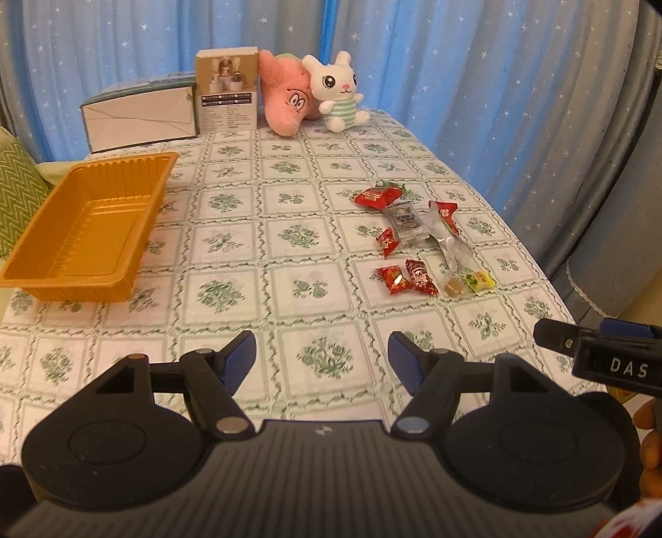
The front-to-back separation from pixel (109, 196) back to pixel (209, 35) is 274 mm.
Relative to the camera, pixel (120, 68) sits at a depth of 710 mm.
The photo places pixel (269, 517) at a depth of 36 mm.
Pixel (360, 337) has a depth from the camera of 310 mm.
